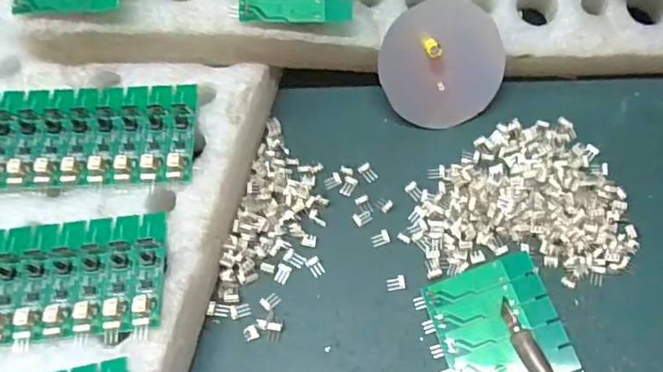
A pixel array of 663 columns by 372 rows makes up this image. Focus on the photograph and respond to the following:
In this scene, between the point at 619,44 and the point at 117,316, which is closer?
the point at 117,316

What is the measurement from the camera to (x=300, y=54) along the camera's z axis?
0.328 metres

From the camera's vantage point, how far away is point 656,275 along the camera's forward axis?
0.271m

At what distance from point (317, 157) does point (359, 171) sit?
0.029 meters

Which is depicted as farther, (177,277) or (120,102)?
(120,102)

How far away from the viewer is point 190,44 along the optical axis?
331 millimetres

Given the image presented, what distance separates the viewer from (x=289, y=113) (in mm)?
358

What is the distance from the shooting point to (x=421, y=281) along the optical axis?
291 mm

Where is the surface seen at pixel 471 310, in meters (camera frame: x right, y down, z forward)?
(0.076, 0.068, 0.274)

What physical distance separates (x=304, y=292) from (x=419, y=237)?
2.88 inches

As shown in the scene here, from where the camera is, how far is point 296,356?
0.286 metres

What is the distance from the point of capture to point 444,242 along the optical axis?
0.297 meters

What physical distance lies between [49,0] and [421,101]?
0.211m

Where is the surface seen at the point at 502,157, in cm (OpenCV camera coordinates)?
(10.6, -1.7, 31.7)

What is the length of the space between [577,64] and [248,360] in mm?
262

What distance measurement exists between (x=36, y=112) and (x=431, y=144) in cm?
22.7

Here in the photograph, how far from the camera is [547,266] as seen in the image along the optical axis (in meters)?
0.282

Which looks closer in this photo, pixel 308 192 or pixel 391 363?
pixel 391 363

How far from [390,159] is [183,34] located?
0.446 feet

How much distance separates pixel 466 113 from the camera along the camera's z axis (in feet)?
1.091

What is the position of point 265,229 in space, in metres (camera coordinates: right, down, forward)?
(-0.036, 0.026, 0.317)
